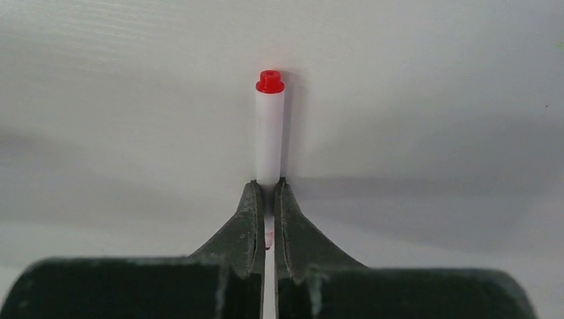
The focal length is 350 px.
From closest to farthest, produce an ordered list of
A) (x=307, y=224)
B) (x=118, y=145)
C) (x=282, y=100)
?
(x=307, y=224) < (x=282, y=100) < (x=118, y=145)

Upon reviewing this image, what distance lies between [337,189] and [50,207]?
0.439 feet

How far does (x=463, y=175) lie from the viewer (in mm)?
143

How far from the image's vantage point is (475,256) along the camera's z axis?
171 millimetres

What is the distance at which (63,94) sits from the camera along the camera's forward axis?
12.8cm

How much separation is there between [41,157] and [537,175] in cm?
20.4

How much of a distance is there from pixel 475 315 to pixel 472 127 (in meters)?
0.12

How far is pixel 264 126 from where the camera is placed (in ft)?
0.41

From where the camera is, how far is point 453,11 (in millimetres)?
107

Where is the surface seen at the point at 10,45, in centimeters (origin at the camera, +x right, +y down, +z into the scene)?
(-9.4, -4.0, 11.8)

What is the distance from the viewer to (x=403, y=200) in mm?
152

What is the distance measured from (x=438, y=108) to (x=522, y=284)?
0.12 m

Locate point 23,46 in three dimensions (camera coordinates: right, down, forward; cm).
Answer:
(-9.0, -3.9, 11.8)

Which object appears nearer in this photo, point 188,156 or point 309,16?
point 309,16

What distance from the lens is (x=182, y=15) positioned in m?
0.11

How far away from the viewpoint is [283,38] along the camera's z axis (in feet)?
0.37

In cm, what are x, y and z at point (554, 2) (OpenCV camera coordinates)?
(8.1, -4.7, 10.5)

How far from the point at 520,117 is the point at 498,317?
0.392ft

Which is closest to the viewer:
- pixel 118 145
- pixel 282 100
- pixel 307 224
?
pixel 307 224

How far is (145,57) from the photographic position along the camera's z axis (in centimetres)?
11.9

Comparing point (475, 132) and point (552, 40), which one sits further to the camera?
point (475, 132)

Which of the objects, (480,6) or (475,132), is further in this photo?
(475,132)

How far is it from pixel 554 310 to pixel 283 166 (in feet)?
0.57
